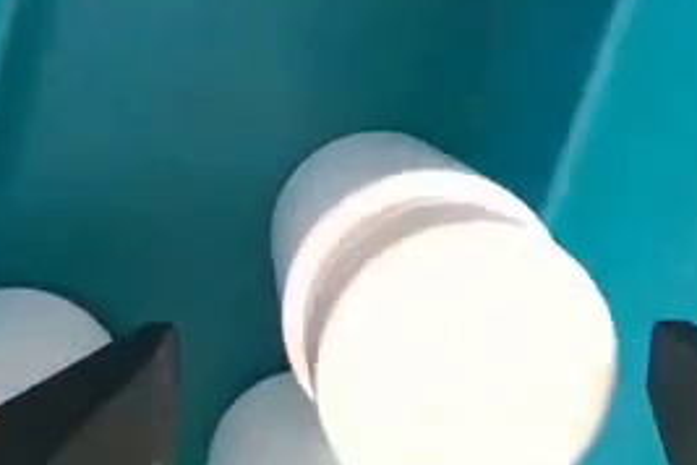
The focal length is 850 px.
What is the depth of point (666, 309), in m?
0.177
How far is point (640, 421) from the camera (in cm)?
18.2
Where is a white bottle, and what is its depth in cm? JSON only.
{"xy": [445, 314], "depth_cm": 9.6}
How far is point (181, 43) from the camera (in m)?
0.156
